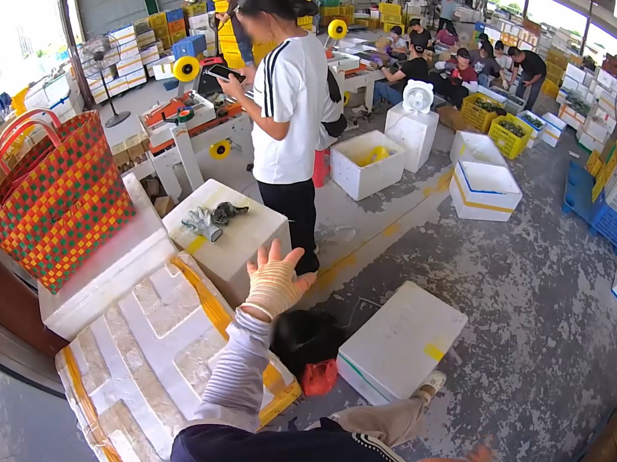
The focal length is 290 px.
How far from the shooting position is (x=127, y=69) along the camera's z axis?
13.370 ft

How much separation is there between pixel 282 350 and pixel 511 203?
6.394 feet

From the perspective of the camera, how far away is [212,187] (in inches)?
50.66

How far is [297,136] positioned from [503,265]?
5.819 ft

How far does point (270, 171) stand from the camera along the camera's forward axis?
1.120 m

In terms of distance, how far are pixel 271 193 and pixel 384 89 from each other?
232.1 cm

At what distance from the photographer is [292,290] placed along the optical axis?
0.441 meters

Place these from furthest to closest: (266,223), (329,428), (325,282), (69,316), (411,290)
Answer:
(325,282) → (411,290) → (266,223) → (69,316) → (329,428)

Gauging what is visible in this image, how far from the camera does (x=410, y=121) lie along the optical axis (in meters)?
2.057

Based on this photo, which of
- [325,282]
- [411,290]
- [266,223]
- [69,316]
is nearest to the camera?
[69,316]

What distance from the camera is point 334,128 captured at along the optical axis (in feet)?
6.579

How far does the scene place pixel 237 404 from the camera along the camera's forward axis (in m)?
0.363

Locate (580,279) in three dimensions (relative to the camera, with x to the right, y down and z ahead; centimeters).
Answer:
(244.2, 46.5, 167.2)

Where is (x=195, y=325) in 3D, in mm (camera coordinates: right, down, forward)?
(-273, 227, 626)

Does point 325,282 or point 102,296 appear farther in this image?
point 325,282

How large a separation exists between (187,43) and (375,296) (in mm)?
4937

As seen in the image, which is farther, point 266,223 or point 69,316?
point 266,223

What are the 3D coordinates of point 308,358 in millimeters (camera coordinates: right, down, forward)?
(-2, 607, 1266)

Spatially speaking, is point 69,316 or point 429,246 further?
point 429,246

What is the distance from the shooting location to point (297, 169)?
1106 millimetres

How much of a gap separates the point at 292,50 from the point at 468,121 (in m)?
3.199

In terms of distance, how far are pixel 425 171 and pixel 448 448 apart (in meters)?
2.201

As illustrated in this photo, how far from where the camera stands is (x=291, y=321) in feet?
4.889
